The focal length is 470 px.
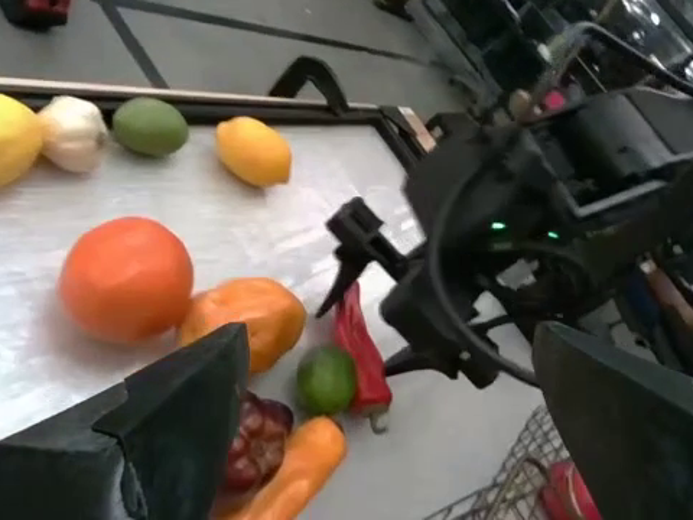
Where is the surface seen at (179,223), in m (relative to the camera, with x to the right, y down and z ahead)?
(-0.134, -0.029, 0.376)

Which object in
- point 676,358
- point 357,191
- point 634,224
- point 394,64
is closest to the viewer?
point 634,224

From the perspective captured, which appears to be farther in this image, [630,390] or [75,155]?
[75,155]

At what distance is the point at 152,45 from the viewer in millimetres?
1832

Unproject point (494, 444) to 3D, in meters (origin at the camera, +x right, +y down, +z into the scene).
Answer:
(0.155, 0.193, 0.486)

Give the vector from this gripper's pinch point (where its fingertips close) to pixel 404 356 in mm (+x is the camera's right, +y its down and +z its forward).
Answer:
(40, 62, 290)

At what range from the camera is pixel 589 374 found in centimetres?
8.5

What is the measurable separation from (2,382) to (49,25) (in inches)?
66.67

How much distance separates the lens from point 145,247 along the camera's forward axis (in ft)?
0.845

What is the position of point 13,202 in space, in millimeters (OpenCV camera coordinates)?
(-212, -36, 296)

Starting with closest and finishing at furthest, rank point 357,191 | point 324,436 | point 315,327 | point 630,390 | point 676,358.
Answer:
point 630,390 → point 324,436 → point 315,327 → point 357,191 → point 676,358

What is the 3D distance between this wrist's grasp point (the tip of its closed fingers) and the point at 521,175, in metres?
0.177

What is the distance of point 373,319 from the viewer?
46.6cm

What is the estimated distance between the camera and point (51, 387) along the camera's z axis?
10.04 inches

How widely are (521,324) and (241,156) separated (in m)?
0.457

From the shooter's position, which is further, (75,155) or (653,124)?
(75,155)

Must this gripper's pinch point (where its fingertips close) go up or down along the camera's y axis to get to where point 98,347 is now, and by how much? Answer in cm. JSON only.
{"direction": "down", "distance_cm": 3.3}

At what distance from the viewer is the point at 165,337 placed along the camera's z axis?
31.4 centimetres

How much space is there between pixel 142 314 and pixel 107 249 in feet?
0.128

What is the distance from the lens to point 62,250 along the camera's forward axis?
30.0 centimetres

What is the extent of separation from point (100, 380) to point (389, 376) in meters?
0.250

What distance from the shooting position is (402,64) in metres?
3.857

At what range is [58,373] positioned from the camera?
0.261 metres

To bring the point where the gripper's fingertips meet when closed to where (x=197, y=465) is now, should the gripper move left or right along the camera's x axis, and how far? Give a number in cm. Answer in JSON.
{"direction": "left", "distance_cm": 3.6}

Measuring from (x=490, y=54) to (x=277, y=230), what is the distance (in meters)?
4.296

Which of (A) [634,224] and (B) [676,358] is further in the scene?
(B) [676,358]

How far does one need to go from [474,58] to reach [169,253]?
4529 mm
